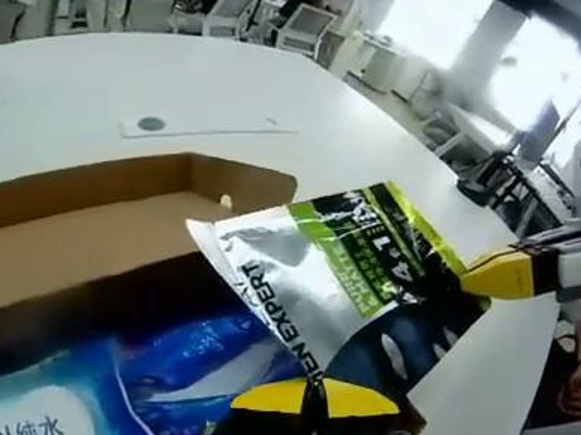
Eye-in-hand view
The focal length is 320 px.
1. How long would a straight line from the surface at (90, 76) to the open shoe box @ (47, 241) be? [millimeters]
441 mm
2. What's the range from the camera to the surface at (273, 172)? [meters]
0.226 m
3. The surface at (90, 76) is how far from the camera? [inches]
18.1 in
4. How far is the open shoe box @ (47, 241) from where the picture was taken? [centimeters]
18.1 cm
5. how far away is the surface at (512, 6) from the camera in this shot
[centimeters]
288.5 cm
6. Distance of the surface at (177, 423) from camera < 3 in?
no
